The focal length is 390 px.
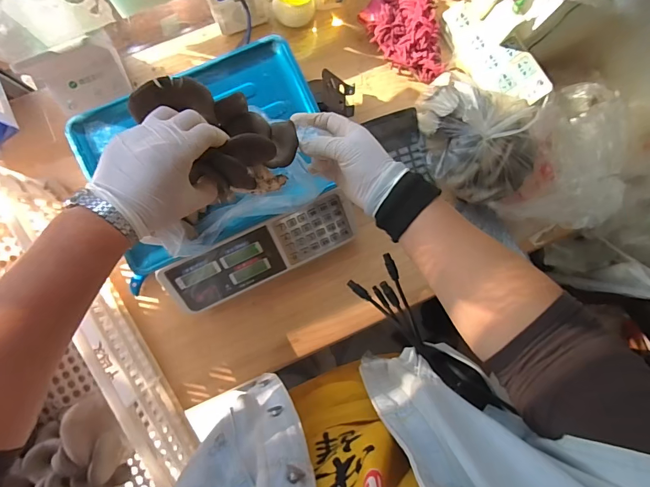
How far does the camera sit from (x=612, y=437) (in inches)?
10.22

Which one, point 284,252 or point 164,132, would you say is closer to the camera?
point 164,132

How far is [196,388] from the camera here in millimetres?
656

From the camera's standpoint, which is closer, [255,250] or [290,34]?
[255,250]

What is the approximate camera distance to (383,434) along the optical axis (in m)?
0.357

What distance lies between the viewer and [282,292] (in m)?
0.680

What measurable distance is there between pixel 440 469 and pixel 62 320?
31.5 centimetres

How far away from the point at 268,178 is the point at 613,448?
378mm

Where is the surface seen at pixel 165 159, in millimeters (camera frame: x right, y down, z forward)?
(-141, -74, 342)

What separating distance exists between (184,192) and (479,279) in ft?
0.952

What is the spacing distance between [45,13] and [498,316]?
71.9 centimetres

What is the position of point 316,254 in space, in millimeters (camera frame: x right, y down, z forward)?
(-14, 18, 649)

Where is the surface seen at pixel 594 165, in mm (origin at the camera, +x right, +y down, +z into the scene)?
(474, -137, 679)

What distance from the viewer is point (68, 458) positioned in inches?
21.00

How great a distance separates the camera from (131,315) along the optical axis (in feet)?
2.158

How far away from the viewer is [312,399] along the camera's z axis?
2.066 feet

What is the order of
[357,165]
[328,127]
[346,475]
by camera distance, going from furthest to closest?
1. [328,127]
2. [357,165]
3. [346,475]

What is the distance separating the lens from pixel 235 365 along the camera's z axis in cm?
66.7

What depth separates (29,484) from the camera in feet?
1.807

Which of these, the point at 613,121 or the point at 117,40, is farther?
the point at 117,40

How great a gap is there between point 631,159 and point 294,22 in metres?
0.734

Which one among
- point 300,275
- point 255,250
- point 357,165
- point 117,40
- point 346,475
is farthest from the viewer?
point 117,40

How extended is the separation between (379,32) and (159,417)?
726 millimetres
